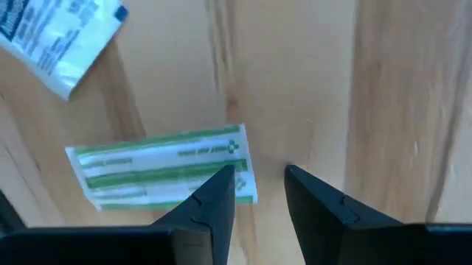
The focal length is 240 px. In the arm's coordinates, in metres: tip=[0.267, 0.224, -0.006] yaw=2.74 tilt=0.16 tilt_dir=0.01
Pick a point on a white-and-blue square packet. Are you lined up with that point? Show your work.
White-and-blue square packet: at (60, 37)
Spot straight below the gripper: (264, 166)
Error right in the picture ≈ -0.084 m
Error up in the picture ≈ 0.058 m
Picture right, in the arm's axes = (cos(yaw), sin(yaw)) = (cos(2.74), sin(2.74)) = (-0.920, 0.391)
Picture up, in the arm's axes = (-sin(yaw), cos(yaw)) = (-0.391, -0.920)
Move = error right * picture right + error up * picture up = -0.084 * (-0.920, 0.391) + 0.058 * (-0.391, -0.920) = (0.055, -0.086) m
Goal = tip + move = (0.267, 0.224) + (0.055, -0.086) = (0.322, 0.138) m
Distance to move = sqrt(0.055^2 + (-0.086)^2) = 0.102 m
Lined up (within 0.02 m)? 0.102 >= 0.02, so no
